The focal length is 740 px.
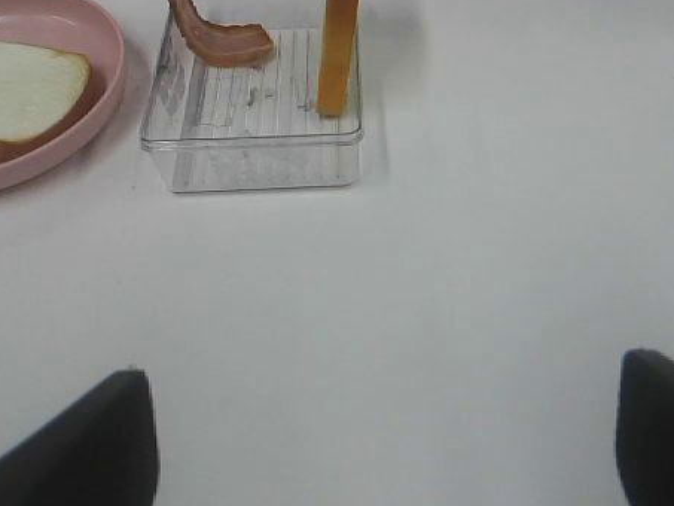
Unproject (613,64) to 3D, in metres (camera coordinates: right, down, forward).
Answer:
(0.204, -0.139, 0.535)

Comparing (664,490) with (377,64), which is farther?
(377,64)

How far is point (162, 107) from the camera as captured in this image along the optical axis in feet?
1.57

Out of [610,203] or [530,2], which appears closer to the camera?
[610,203]

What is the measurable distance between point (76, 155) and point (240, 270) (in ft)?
0.50

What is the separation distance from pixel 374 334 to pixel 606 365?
0.403ft

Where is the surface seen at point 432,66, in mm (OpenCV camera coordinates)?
(71, -139, 543)

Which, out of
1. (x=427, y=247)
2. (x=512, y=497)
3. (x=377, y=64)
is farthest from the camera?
(x=377, y=64)

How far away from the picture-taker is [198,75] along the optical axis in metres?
0.55

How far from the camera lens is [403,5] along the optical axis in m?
0.59

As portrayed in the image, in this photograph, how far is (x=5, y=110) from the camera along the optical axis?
1.629ft

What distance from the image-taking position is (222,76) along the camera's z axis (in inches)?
21.53

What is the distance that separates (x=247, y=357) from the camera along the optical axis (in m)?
0.40

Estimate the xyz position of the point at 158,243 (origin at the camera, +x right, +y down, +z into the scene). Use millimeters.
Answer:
(-107, -6, 454)

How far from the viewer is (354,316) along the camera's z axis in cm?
41.3

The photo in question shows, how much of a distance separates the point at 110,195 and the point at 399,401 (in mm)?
230

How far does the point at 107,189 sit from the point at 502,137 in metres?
0.26

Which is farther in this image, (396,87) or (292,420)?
(396,87)

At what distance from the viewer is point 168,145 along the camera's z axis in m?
0.44

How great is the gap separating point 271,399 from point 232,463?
36mm

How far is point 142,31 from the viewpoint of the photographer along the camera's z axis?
585 mm

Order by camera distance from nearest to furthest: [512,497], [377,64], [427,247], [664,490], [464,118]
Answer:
[664,490]
[512,497]
[427,247]
[464,118]
[377,64]

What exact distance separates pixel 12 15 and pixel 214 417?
381mm
